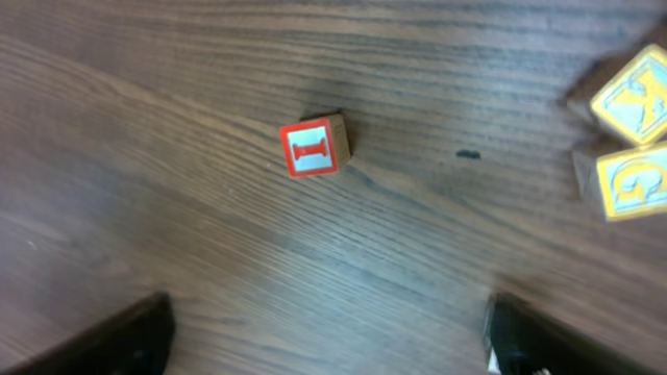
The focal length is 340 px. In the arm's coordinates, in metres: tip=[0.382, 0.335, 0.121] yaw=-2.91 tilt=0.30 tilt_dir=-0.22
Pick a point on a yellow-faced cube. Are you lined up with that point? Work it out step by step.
Yellow-faced cube: pixel (628, 104)
Spot straight below the gripper: (385, 185)
Gap right in the image ~ 0.102 m
Gap up in the image ~ 0.053 m
Image right, in the arm's axes = (cos(yaw), sin(yaw)) = (cos(-2.91), sin(-2.91)) = (-0.973, -0.230)
Image up, in the arm's axes = (-sin(yaw), cos(yaw)) = (0.230, -0.973)
Move = gap right * image right + gap up * image up = 0.102 * (-0.973, -0.230) + 0.053 * (0.230, -0.973) = (-0.087, -0.075) m
Target = tip + move = (0.382, 0.335) + (-0.087, -0.075) = (0.295, 0.260) m
Length of the move = sqrt((-0.087)**2 + (-0.075)**2) = 0.115 m
Lined up (within 0.02 m)? 0.115 >= 0.02, so no
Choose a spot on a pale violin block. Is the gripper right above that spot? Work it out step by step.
Pale violin block: pixel (316, 146)
Spot straight below the gripper: (385, 185)
Gap right in the image ~ -0.036 m
Gap up in the image ~ 0.028 m
Image right, in the arm's axes = (cos(yaw), sin(yaw)) = (cos(-2.91), sin(-2.91)) = (-0.973, -0.230)
Image up, in the arm's axes = (-sin(yaw), cos(yaw)) = (0.230, -0.973)
Move = gap right * image right + gap up * image up = -0.036 * (-0.973, -0.230) + 0.028 * (0.230, -0.973) = (0.041, -0.019) m
Target = tip + move = (0.382, 0.335) + (0.041, -0.019) = (0.423, 0.316) m
Length of the move = sqrt(0.041**2 + (-0.019)**2) = 0.045 m
Lined up (within 0.02 m)? 0.045 >= 0.02, so no
